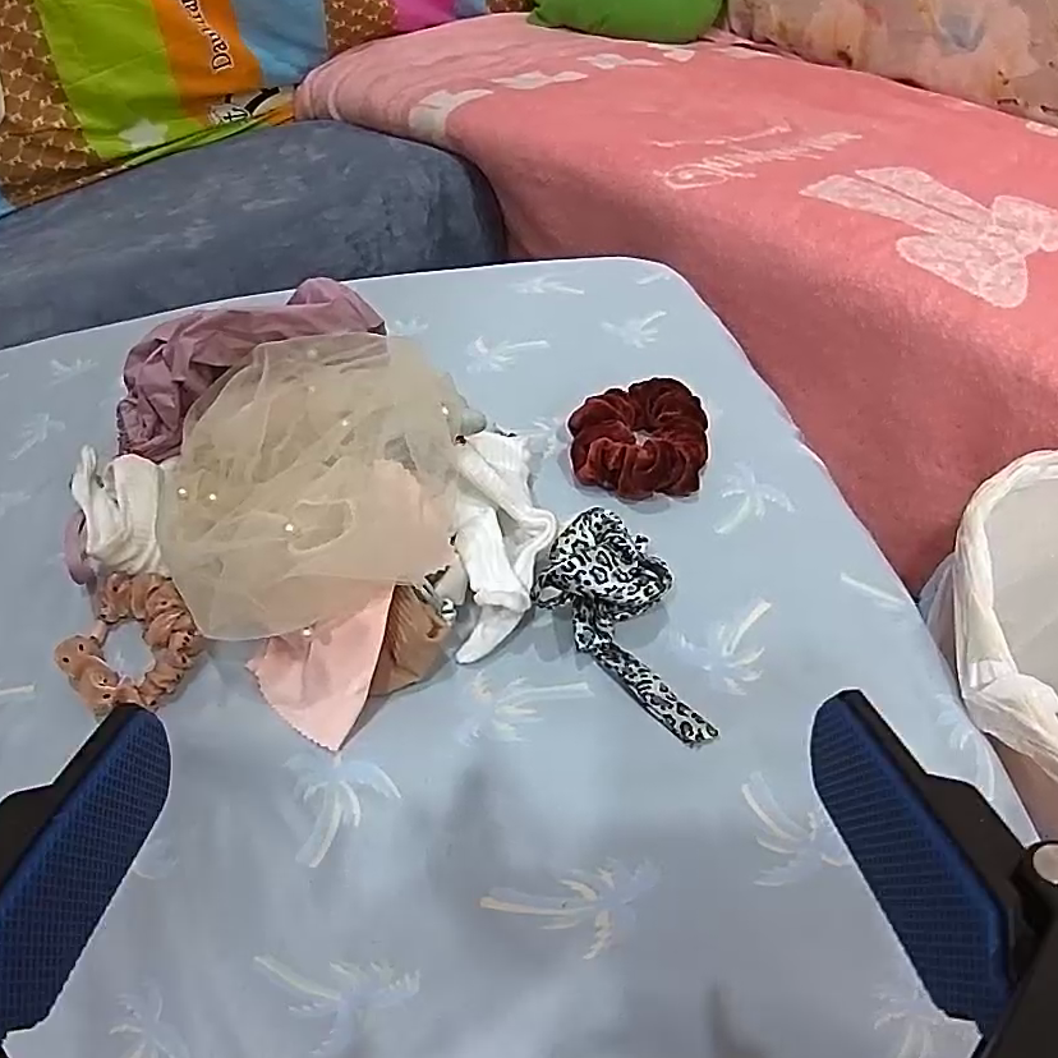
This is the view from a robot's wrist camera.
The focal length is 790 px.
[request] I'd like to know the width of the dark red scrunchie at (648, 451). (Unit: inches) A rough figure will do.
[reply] 3in
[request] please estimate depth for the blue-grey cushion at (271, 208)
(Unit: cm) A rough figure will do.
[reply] 80cm
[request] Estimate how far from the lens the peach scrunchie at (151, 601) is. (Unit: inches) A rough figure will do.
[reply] 13in
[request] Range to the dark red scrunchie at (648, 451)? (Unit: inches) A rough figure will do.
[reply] 15in
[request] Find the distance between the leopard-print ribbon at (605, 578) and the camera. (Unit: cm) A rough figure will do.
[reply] 30cm
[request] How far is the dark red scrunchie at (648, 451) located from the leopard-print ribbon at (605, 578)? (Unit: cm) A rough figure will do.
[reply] 10cm
